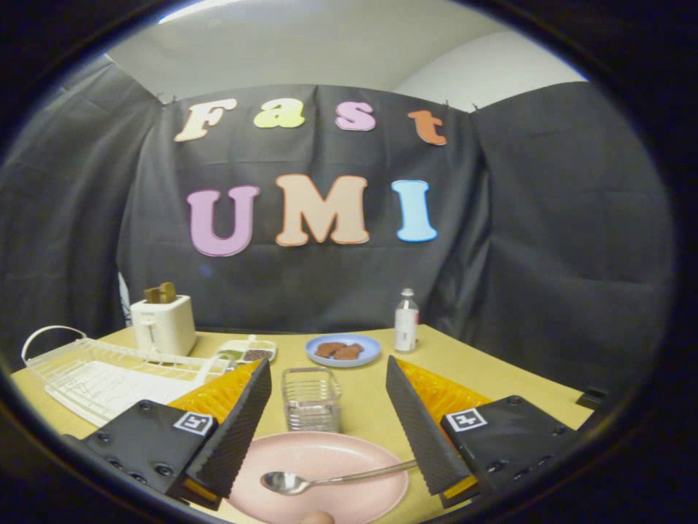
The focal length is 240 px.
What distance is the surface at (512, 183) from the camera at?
about 0.978m

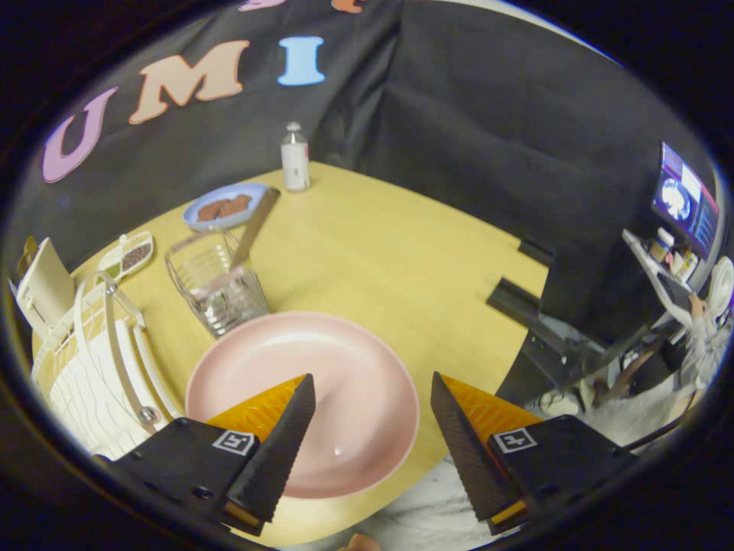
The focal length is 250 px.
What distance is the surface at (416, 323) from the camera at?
about 0.300m

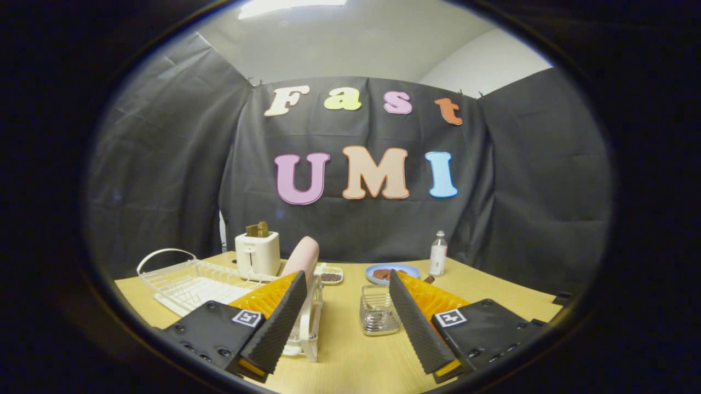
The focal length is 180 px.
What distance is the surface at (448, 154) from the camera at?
about 1.057m

